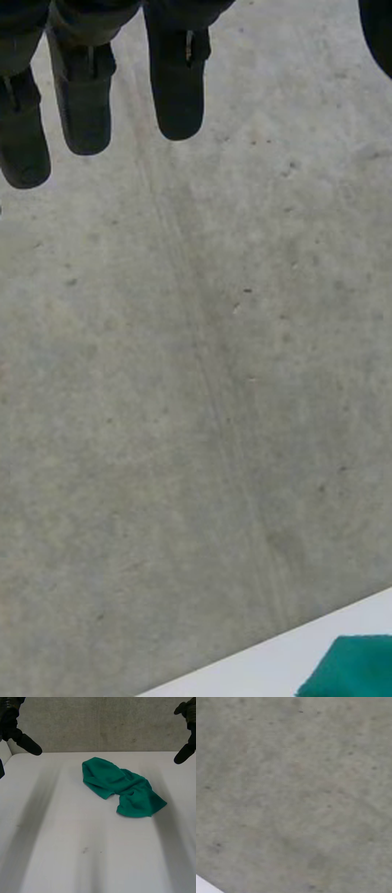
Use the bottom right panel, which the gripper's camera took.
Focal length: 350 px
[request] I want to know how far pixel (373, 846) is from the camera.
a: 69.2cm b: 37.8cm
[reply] a
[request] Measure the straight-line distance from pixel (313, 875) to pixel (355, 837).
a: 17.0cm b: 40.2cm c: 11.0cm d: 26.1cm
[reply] c
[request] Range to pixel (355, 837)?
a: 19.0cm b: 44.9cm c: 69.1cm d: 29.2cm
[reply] c
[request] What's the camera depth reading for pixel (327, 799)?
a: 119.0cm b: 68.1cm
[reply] b
